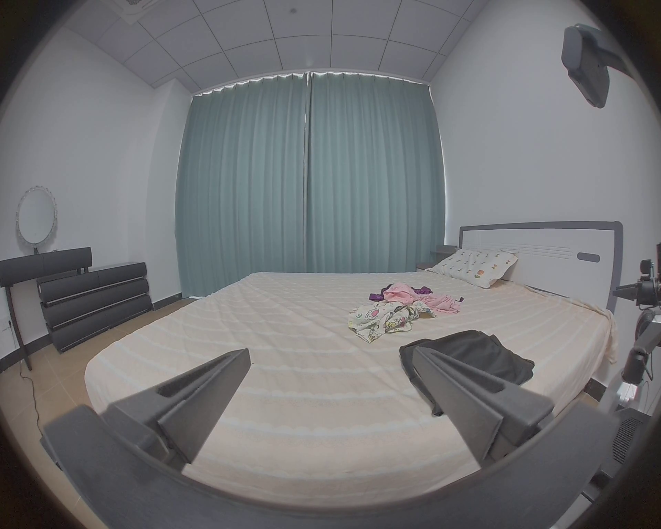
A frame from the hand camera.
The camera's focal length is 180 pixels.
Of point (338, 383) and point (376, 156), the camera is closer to point (338, 383).
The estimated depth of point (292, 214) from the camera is six feet.
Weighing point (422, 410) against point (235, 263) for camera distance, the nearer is point (422, 410).
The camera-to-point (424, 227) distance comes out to six feet.
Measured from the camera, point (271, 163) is six feet away.
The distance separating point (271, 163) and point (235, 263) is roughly four feet.
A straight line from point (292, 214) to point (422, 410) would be six feet long.
